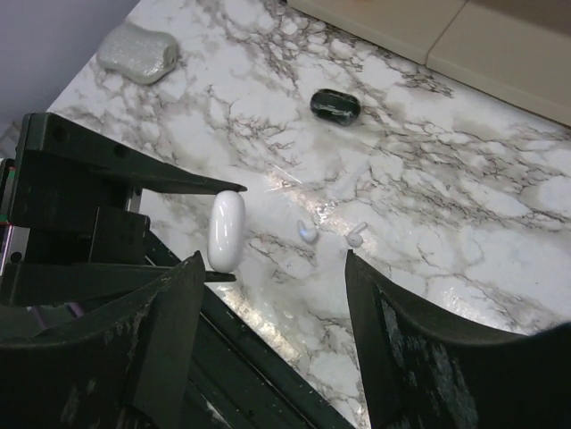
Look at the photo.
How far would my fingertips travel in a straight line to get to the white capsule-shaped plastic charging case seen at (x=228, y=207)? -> Approximately 8.1 cm.
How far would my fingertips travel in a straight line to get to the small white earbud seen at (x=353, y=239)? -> Approximately 27.4 cm.
